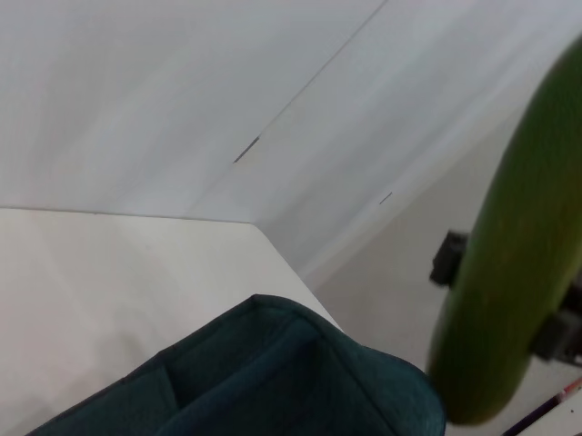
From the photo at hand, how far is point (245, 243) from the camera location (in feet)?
2.668

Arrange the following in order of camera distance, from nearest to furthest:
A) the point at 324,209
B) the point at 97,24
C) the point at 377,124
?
the point at 97,24 < the point at 377,124 < the point at 324,209

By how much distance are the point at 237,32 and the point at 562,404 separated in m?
1.496

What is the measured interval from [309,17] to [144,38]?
7.13 inches

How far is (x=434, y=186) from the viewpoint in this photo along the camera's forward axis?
1.649 meters

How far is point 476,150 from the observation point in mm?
1609

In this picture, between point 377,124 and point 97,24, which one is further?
point 377,124

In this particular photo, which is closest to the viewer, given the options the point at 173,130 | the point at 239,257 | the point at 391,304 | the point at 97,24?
the point at 97,24

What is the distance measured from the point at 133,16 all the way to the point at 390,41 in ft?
1.244

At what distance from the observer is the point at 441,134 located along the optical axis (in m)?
1.218

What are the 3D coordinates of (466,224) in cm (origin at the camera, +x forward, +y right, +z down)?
(163.7, 53.1, 1.2)

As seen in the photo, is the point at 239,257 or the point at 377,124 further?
the point at 377,124

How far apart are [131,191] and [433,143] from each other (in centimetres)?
82.8

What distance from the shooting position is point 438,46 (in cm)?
79.2

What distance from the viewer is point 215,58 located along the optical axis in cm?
48.7

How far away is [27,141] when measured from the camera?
16.64 inches

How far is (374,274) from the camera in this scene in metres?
1.721

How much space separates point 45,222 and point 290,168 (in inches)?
15.02

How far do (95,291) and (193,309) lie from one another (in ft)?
0.402

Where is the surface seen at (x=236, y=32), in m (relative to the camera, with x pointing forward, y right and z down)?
(0.477, -0.041, -0.162)

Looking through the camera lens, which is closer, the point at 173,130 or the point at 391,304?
the point at 173,130

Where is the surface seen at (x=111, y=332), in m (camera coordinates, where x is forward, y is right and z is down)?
(0.459, -0.143, 0.093)

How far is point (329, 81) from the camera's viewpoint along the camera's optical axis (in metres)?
0.659
